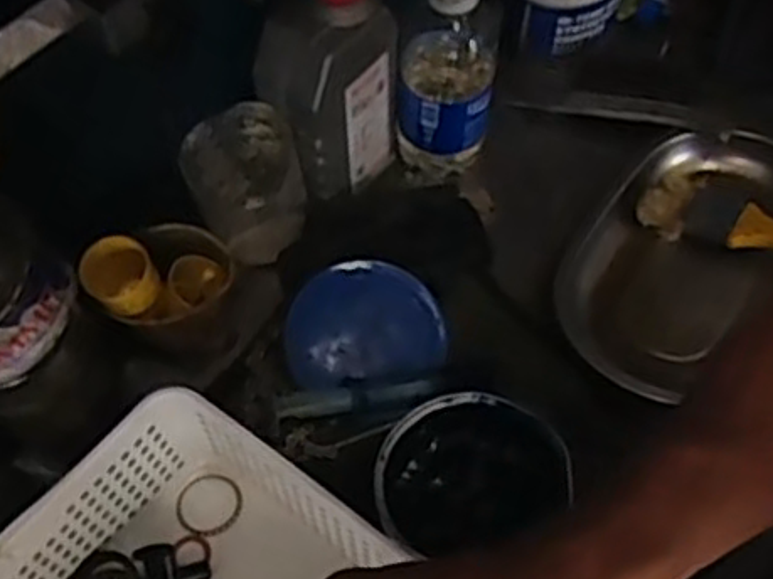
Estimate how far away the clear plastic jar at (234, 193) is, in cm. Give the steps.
Edges: (208, 118), (275, 262)
True size ≈ 10.1 cm
Apparent size = sqrt((275 - 208)^2 + (262 - 118)^2) = 159 px
Focal length ≈ 1000 px
Distance from the camera = focal length * true size / apparent size = 1000 * 10.1 / 159 = 63.5 cm
